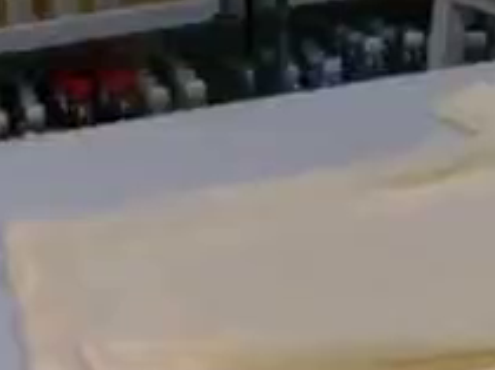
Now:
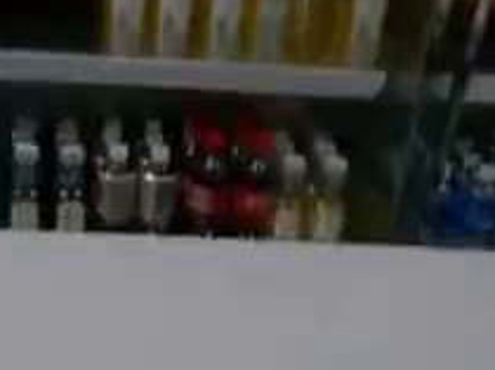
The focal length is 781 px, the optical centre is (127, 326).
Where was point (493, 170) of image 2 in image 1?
[336, 62]
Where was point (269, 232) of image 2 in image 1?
hidden
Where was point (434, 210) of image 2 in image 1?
hidden
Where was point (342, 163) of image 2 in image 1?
[201, 85]
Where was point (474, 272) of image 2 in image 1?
[252, 117]
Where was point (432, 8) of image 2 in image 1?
out of view
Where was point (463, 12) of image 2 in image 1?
out of view
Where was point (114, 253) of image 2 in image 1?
out of view
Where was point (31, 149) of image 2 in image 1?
out of view
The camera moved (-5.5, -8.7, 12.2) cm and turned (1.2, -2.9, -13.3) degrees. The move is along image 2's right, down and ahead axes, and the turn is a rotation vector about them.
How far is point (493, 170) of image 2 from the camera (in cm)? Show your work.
In image 1: (336, 62)
Lens distortion: small
With the camera's turn undone = (336, 62) rotated by (-1.2, 2.9, 13.3) degrees = (431, 136)
Shift in x = 431 - 493 = -62 px
Pixels from centre = 431 - 127 = 304 px
Depth = (focal length * move right - pixels from centre * move ahead) / shift = (781 * (-5.5) - 304 * 12.2) / (-62) = (-4295.5 - 3708.8) / (-62) = -8004.3 / (-62) = 129.1 cm
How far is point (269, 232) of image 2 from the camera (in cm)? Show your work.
In image 1: hidden, so can't triangulate
Depth ≈ 130.6 cm
